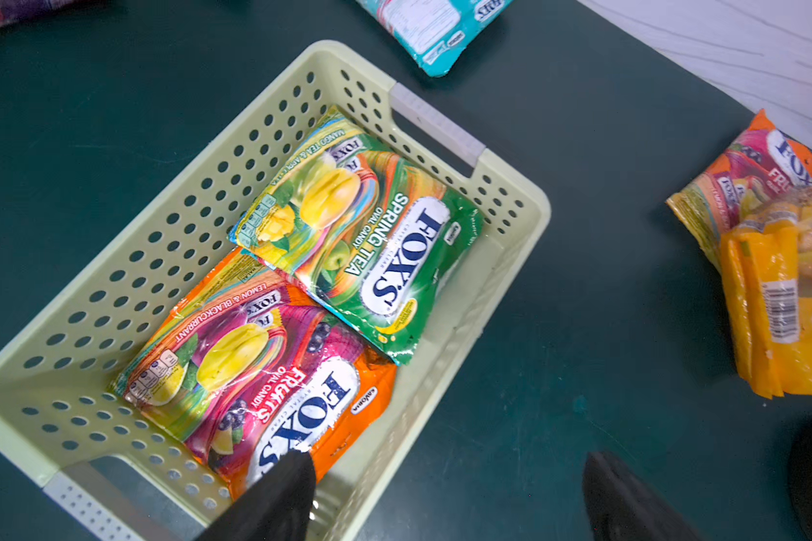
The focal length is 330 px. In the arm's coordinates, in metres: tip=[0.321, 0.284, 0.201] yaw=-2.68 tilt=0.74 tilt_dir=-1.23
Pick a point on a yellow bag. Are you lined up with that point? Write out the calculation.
Yellow bag: pixel (810, 253)
Where the gripper would land if lowered straight down: (424, 425)
Error right in the image ≈ 0.329 m
Error up in the image ≈ 0.127 m
Image right, in the arm's axes = (cos(yaw), sin(yaw)) = (cos(-2.68), sin(-2.68)) = (-0.895, -0.445)
Image up, in the arm's axes = (-sin(yaw), cos(yaw)) = (0.445, -0.895)
Move = error right · image right + error up · image up = 0.329 · (-0.895, -0.445) + 0.127 · (0.445, -0.895) = (-0.238, -0.260) m
New position = tip + move = (0.321, 0.284) + (-0.238, -0.260) = (0.083, 0.024) m
Length of the move = √((-0.238)² + (-0.260)²) = 0.352 m
Lined up (within 0.02 m)? 0.352 ≥ 0.02, so no
